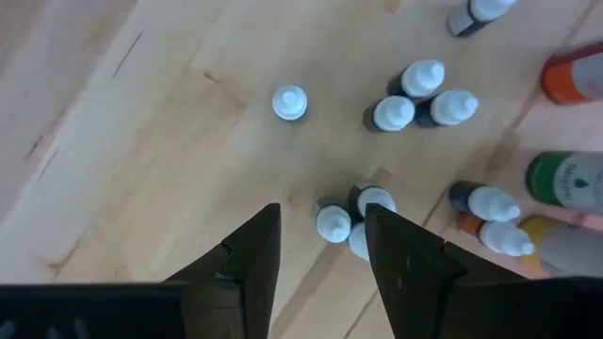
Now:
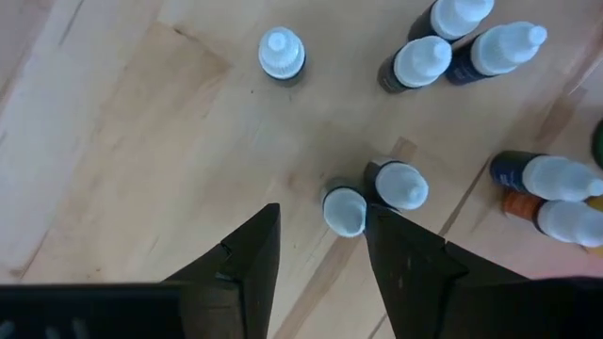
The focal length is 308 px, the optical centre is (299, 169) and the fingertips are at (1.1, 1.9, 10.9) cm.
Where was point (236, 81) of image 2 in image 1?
[250, 116]
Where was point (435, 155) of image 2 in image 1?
[405, 182]
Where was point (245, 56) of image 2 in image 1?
[257, 96]
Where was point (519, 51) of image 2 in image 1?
[460, 112]
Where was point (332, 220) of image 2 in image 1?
[323, 230]
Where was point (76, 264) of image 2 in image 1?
[106, 260]
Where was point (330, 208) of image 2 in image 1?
[322, 220]
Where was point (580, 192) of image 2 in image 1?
[506, 215]
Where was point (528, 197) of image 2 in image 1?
[473, 218]
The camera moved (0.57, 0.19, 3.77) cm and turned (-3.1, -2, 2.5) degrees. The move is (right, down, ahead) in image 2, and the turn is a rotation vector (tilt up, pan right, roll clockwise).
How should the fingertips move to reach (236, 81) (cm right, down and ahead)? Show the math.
Same point in image 1: (250, 116)
Lens distortion: small
Without the rotation = (250, 116) rotated by (3.1, 2, -2.5) degrees = (258, 101)
Parallax in x = 258 − 236 = 22 px
Pixels from centre = 258 − 299 = -41 px
Depth = (focal length × move right − pixels from centre × move ahead) / parallax = (308 × 0.57 − (-41) × 3.77) / 22 = (175.56 − (-154.57)) / 22 = 330.13 / 22 = 15.0 cm
Right of the camera = (x − centre x) × depth / focal length = (236 − 299) × 15.0 / 308 = -3.1 cm
Down from the camera = (y − centre y) × depth / focal length = (81 − 169) × 15.0 / 308 = -4.3 cm
Offset = (right, down, depth) − fingertips = (-3.1, -4.3, 15.0) − (1.1, 1.9, 10.9) = (-4.2, -6.2, 4.1) cm
Is that point where the fingertips would close? no
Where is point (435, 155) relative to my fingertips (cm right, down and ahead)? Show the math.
Same point in image 1: (405, 182)
Lens distortion: small
Without the rotation = (405, 182) rotated by (3.1, 2, -2.5) degrees = (417, 160)
Parallax in x = 417 − 435 = -18 px
Pixels from centre = 417 − 299 = 118 px
Depth = (focal length × move right − pixels from centre × move ahead) / parallax = (308 × 0.57 − 118 × 3.77) / (-18) = (175.56 − 444.86) / (-18) = -269.3 / (-18) = 15.0 cm
Right of the camera = (x − centre x) × depth / focal length = (435 − 299) × 15.0 / 308 = 6.6 cm
Down from the camera = (y − centre y) × depth / focal length = (155 − 169) × 15.0 / 308 = -0.7 cm
Offset = (right, down, depth) − fingertips = (6.6, -0.7, 15.0) − (1.1, 1.9, 10.9) = (5.5, -2.6, 4.1) cm
Is that point where the fingertips would close? no
